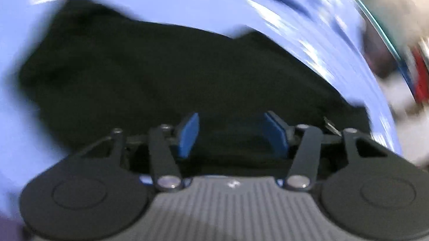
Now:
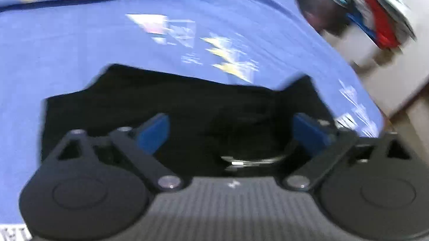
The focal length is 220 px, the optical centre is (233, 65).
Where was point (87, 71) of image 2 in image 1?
[222, 25]
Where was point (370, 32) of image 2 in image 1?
[410, 82]
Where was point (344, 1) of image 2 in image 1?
[396, 52]
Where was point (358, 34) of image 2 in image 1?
[400, 81]
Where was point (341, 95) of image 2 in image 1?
[380, 120]
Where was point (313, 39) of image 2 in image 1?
[367, 73]
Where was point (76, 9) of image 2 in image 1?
out of view
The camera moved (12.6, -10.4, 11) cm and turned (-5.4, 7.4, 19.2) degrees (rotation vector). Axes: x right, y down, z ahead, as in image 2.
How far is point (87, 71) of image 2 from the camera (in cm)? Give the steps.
In image 1: (222, 25)
Lens distortion: too large to triangulate
Depth by eye ~ 29.0 cm
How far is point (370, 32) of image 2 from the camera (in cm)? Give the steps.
In image 1: (410, 82)
Lens distortion: too large to triangulate
Depth by eye ~ 60.2 cm
